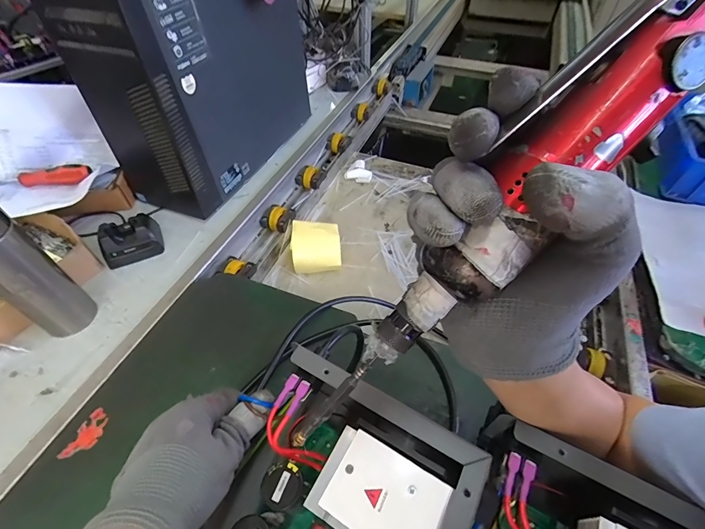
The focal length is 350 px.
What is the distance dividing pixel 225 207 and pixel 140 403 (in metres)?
0.366

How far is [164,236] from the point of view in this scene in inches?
24.01

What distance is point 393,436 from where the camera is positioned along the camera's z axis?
240mm

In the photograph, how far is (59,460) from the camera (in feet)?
1.207

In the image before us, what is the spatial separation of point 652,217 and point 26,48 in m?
1.331

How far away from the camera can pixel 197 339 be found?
1.526 ft

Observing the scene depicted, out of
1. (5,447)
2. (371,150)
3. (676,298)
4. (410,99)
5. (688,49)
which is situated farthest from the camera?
(410,99)

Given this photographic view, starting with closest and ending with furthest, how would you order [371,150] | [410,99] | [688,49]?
[688,49] → [371,150] → [410,99]

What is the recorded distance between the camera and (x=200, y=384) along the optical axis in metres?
0.424

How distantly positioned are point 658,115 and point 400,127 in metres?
1.083

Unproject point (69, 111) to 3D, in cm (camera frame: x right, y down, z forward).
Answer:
(-50.5, -27.3, 62.0)

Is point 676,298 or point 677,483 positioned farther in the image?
point 676,298

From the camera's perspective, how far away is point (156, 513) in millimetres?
174

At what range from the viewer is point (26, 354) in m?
0.461

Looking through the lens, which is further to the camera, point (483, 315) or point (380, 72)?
point (380, 72)

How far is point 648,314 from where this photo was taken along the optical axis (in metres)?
0.501

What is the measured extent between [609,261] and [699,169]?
0.674 m

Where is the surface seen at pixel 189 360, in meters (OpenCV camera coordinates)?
(-0.209, 0.124, 0.445)

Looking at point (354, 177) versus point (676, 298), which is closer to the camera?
point (676, 298)

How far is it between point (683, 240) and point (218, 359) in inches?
29.72

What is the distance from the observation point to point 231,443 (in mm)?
228

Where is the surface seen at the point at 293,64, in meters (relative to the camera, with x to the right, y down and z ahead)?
(-0.121, -0.412, 0.717)

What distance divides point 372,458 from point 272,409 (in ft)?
0.261
